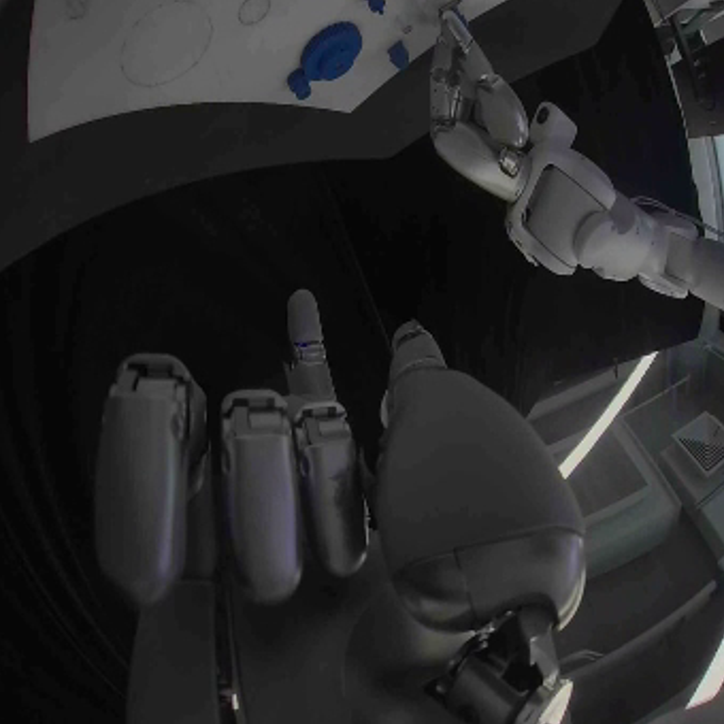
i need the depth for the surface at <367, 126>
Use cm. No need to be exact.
roughly 45 cm
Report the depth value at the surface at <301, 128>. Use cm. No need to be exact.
roughly 34 cm
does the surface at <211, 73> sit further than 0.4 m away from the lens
no
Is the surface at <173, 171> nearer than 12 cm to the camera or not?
no
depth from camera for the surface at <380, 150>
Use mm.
roughly 628 mm
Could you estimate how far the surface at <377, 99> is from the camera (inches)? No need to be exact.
roughly 14 in
